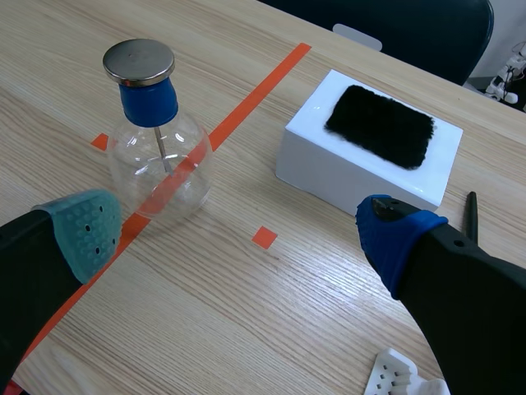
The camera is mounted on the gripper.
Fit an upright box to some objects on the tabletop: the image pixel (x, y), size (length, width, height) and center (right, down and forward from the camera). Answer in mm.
1. clear glass bottle: [159, 156], [75, 72, 155], [-89, -38, 274] mm
2. white box: [315, 160], [152, 111, 82], [109, -45, 344] mm

